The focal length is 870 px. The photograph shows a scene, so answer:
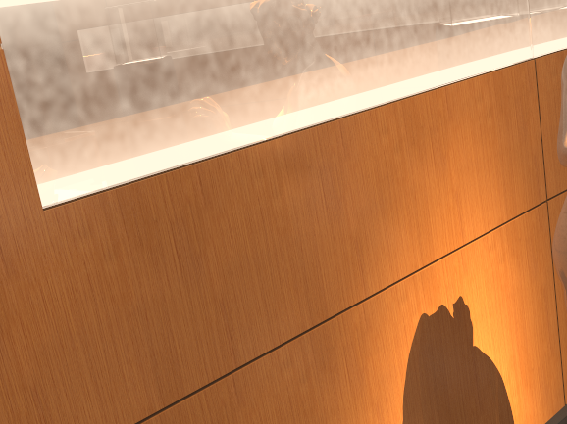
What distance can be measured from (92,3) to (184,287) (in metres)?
0.64

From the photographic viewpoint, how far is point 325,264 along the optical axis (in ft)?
7.57

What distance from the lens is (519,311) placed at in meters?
3.04

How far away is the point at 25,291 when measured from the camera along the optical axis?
170 centimetres

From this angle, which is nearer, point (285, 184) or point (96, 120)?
point (96, 120)

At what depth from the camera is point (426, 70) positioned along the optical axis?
2.59 m

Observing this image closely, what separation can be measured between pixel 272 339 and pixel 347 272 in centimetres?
32

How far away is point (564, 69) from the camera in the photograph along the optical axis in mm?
2224

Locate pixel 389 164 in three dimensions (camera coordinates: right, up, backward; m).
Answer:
(0.30, 0.13, -2.48)

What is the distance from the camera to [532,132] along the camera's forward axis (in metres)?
3.04

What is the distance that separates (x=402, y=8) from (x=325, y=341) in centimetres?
97

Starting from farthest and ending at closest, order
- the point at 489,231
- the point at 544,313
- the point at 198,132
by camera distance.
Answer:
the point at 544,313 → the point at 489,231 → the point at 198,132

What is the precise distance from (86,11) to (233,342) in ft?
2.72

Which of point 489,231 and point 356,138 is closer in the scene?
point 356,138

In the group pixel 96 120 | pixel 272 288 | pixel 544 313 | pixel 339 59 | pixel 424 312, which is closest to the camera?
pixel 96 120

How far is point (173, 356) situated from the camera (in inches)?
77.3

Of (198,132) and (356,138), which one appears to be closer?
(198,132)

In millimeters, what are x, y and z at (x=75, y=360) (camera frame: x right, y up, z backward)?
(-425, -305, -1785)

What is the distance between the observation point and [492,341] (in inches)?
115

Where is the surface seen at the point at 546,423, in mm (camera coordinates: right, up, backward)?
(1031, -829, -3342)

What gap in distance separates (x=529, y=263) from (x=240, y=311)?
138cm

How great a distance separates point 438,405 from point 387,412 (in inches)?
10.3

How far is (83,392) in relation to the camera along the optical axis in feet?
5.92
